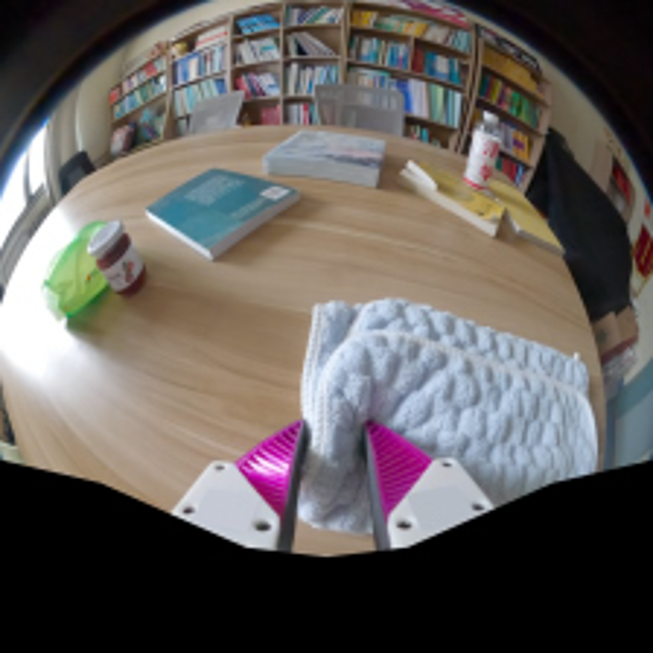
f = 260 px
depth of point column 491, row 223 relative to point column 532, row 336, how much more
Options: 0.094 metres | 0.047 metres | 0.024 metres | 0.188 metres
0.094 metres
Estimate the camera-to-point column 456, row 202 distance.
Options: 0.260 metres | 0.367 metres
0.367 metres
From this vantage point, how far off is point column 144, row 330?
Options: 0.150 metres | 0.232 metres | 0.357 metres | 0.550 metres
0.232 metres
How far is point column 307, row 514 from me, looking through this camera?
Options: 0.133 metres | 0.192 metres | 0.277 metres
0.133 metres
